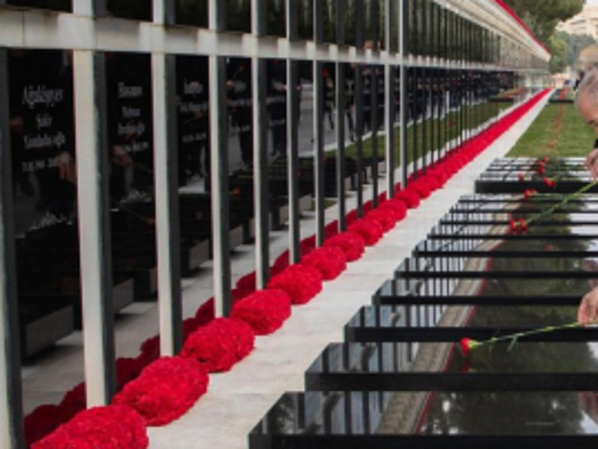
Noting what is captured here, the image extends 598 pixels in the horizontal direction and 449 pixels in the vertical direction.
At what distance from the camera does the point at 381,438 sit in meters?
4.12

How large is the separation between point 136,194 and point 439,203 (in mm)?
8832

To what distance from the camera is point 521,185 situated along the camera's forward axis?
12828 mm

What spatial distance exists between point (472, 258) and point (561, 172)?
6.64m

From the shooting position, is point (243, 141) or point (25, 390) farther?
point (243, 141)

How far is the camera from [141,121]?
5807 mm

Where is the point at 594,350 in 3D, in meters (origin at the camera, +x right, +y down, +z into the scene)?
(1.33, 0.57, 5.18)

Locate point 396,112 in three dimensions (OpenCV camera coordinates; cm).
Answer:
(117, -135, 1390)

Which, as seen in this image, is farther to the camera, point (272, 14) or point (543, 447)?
point (272, 14)

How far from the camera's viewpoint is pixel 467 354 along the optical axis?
17.1ft

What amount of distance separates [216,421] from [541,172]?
381 inches

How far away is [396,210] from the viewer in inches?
502

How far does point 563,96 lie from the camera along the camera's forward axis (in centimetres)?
6859

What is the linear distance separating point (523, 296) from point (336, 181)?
4.33 metres

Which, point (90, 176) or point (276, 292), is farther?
point (276, 292)

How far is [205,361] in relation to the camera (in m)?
6.42

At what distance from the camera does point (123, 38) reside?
552 centimetres

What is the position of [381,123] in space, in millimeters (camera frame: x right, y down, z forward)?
(934, -1149, 13154)

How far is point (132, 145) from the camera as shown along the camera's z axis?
5.73 metres

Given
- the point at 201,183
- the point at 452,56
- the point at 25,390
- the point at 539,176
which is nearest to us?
the point at 25,390

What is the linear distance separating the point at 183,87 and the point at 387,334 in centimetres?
182

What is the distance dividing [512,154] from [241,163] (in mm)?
14851

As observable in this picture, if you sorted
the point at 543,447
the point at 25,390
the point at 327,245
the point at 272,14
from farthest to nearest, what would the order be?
the point at 327,245
the point at 272,14
the point at 25,390
the point at 543,447
